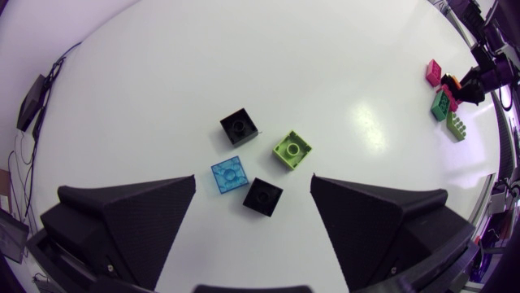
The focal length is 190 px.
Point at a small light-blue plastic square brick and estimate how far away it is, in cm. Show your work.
Pixel: (230, 174)
Edges: (215, 180), (243, 169)
Size in the image = √((243 - 215)² + (180 - 169)²) = 30 px
Physical size ≈ 3.2 cm
Depth = focal length × physical size / size in the image = 190 × 3.2 / 30 = 20.3 cm
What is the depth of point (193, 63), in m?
0.26
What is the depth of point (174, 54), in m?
0.27
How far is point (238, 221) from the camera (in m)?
0.19
